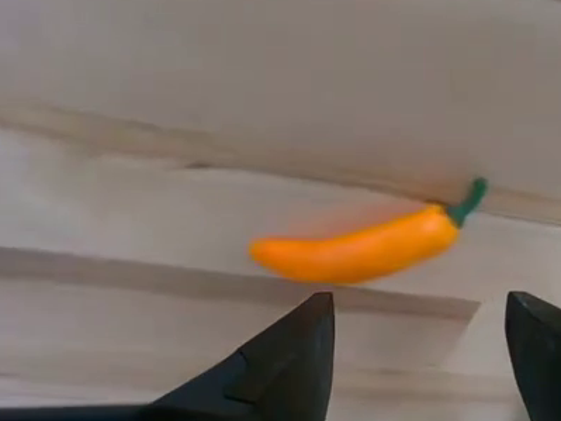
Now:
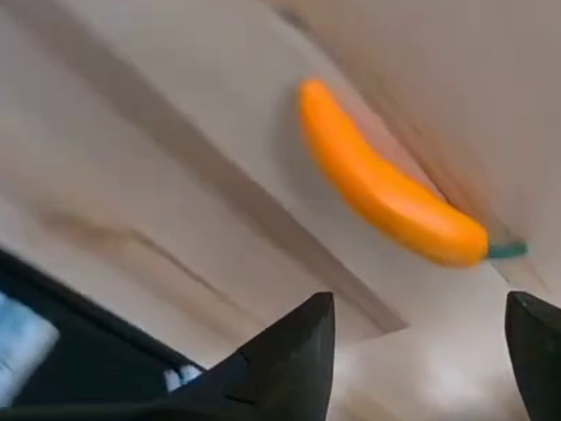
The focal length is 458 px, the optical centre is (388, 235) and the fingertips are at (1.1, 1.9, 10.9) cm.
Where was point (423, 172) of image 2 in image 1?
[373, 191]
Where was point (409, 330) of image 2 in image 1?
[481, 306]
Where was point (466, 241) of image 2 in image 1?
[443, 229]
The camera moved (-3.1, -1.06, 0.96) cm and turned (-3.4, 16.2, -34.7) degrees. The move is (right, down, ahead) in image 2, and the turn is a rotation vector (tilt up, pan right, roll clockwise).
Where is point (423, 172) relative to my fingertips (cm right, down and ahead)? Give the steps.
In image 1: (373, 191)
Lens distortion: small
With the camera's turn undone = (373, 191) rotated by (3.4, -16.2, 34.7) degrees = (284, 122)
Disparity in x = 284 - 423 = -139 px
Pixels from centre = 284 - 388 = -104 px
Depth = (focal length · move right - pixels from centre · move ahead) / disparity = (458 · (-3.1) - (-104) · 0.96) / (-139) = (-1419.8 - (-99.84)) / (-139) = -1319.96 / (-139) = 9.5 cm
Right of the camera = (x - centre x) · depth / focal length = (423 - 388) · 9.5 / 458 = 0.7 cm
Down from the camera = (y - centre y) · depth / focal length = (172 - 235) · 9.5 / 458 = -1.3 cm
From the fingertips = (right, down, depth) - fingertips = (0.7, -1.3, 9.5) - (1.1, 1.9, 10.9) = (-0.4, -3.2, -1.4) cm
Would closing now pinch that exact spot? no
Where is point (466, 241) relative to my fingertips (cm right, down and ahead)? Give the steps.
In image 1: (443, 229)
Lens distortion: small
With the camera's turn undone = (443, 229) rotated by (3.4, -16.2, 34.7) degrees = (322, 197)
Disparity in x = 322 - 466 = -144 px
Pixels from centre = 322 - 388 = -66 px
Depth = (focal length · move right - pixels from centre · move ahead) / disparity = (458 · (-3.1) - (-66) · 0.96) / (-144) = (-1419.8 - (-63.36)) / (-144) = -1356.44 / (-144) = 9.4 cm
Right of the camera = (x - centre x) · depth / focal length = (466 - 388) · 9.4 / 458 = 1.6 cm
Down from the camera = (y - centre y) · depth / focal length = (241 - 235) · 9.4 / 458 = 0.1 cm
From the fingertips = (right, down, depth) - fingertips = (1.6, 0.1, 9.4) - (1.1, 1.9, 10.9) = (0.5, -1.8, -1.5) cm
Would closing now pinch that exact spot? no
